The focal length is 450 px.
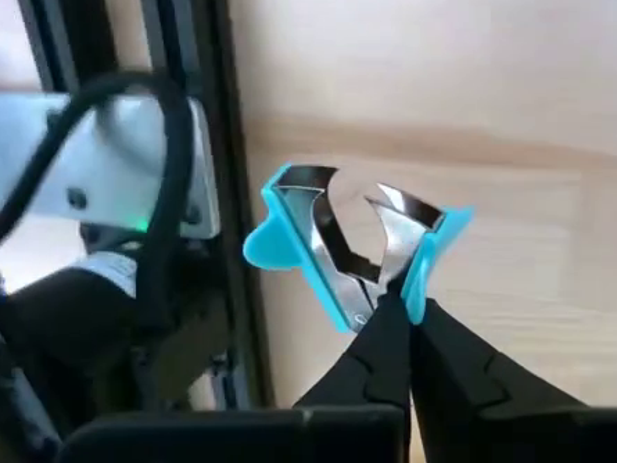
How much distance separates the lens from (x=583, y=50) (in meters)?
0.11

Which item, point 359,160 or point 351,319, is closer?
point 351,319

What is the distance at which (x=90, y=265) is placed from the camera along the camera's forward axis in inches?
5.61

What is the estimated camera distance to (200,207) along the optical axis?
0.526 ft

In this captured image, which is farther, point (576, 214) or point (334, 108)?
point (334, 108)

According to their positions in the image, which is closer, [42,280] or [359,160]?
[42,280]

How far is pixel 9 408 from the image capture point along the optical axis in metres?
0.10

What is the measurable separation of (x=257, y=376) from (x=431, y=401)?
0.13 meters

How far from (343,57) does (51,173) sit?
11.5cm

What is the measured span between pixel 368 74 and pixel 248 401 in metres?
0.14

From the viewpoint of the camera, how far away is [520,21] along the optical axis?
11.8cm

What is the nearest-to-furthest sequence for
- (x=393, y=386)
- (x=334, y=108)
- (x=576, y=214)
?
1. (x=393, y=386)
2. (x=576, y=214)
3. (x=334, y=108)

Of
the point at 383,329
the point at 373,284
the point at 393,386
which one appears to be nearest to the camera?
the point at 393,386

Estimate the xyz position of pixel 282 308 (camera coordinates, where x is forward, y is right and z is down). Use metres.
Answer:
(0.195, -0.011, 0.033)

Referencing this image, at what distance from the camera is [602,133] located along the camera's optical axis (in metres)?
0.12

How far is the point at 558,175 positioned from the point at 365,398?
0.342 feet

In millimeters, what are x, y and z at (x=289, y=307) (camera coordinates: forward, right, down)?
(193, -8, 32)

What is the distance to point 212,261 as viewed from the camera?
0.16 metres

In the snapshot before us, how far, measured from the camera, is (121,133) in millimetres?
160

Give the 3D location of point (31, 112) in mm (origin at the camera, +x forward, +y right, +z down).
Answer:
(167, -96, -41)

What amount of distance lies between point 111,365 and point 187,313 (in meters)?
0.02

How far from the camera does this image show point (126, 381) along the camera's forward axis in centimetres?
13.6

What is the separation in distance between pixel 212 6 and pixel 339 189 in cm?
7.1
